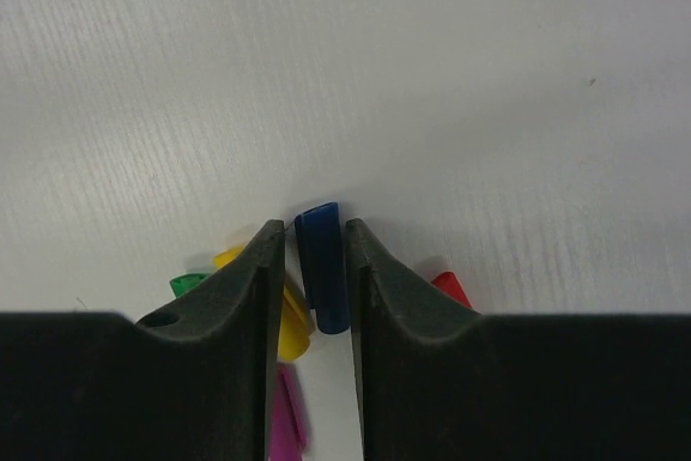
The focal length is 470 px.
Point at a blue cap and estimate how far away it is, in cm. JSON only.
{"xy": [319, 234], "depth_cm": 14.7}
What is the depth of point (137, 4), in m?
0.146
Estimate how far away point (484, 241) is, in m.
0.148
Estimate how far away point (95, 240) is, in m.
0.161
